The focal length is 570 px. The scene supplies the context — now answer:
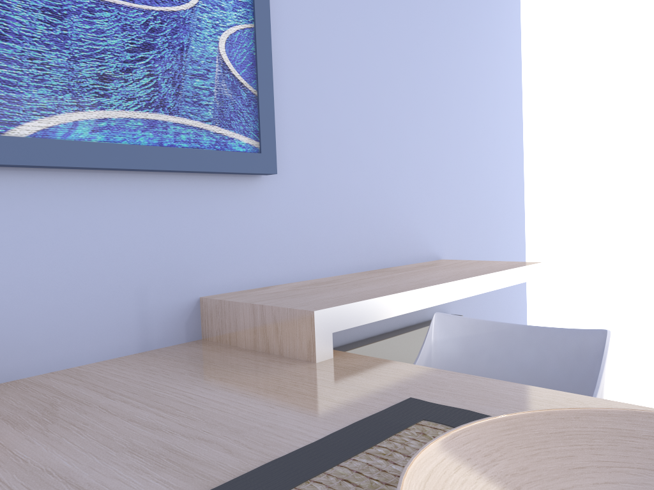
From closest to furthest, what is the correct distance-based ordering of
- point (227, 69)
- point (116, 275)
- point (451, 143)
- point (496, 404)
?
point (496, 404)
point (116, 275)
point (227, 69)
point (451, 143)

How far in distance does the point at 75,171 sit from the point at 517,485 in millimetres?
1192

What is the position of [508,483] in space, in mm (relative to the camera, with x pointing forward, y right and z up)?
(611, 196, -257)

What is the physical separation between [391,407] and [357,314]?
45cm

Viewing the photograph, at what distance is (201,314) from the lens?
1626 mm

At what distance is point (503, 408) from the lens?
38.3 inches

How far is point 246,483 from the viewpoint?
725 millimetres

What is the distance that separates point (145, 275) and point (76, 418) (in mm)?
550

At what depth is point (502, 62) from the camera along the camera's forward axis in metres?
2.99

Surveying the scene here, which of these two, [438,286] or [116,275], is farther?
[438,286]

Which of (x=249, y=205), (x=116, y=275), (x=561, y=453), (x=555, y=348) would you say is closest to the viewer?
(x=561, y=453)

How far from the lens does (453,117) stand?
104 inches

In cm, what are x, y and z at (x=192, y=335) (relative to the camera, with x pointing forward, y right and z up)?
(161, -38, -26)

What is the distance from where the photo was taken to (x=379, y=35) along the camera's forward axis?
2.22 metres

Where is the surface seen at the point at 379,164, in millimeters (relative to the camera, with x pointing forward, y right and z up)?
(2227, 205, 315)

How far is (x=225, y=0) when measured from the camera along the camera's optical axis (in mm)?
1600

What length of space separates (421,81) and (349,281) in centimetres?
106

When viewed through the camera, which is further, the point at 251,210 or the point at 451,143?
the point at 451,143

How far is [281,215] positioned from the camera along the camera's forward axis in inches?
73.0

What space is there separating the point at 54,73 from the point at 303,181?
864 mm

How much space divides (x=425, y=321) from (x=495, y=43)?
5.02 feet

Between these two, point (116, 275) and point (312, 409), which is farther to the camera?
point (116, 275)

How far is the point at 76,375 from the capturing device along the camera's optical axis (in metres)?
1.29
